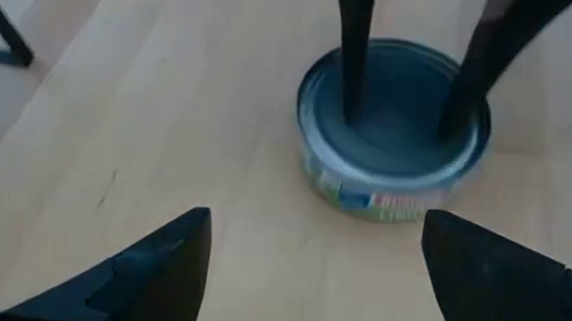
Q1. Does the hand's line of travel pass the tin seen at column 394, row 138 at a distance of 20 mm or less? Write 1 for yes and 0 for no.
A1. 0

